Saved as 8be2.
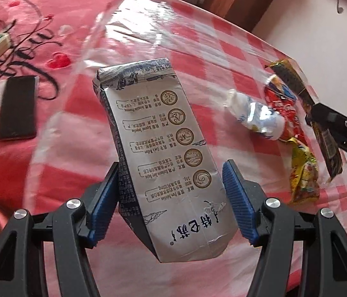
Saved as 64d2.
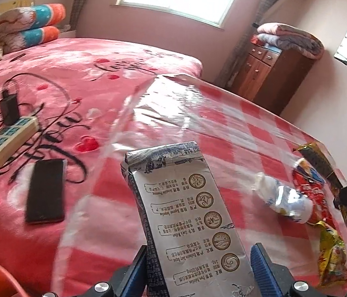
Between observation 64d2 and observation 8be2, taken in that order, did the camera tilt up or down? down
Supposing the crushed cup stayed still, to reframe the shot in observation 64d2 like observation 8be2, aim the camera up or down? down
